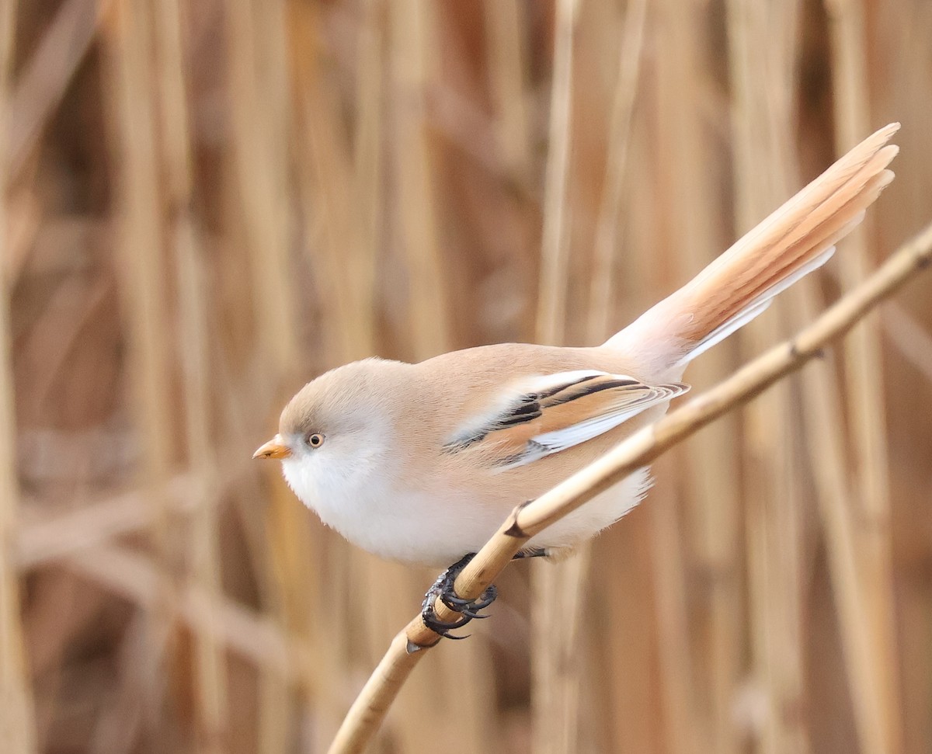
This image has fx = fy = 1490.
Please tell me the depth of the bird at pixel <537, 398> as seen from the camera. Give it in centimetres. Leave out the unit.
33.3
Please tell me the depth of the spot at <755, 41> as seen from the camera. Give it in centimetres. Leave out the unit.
36.0
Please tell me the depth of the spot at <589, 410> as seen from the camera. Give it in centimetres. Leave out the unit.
32.4
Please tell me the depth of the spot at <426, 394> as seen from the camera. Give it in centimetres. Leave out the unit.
32.7
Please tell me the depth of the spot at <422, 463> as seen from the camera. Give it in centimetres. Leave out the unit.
32.6
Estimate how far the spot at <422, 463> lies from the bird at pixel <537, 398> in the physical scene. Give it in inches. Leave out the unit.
1.2
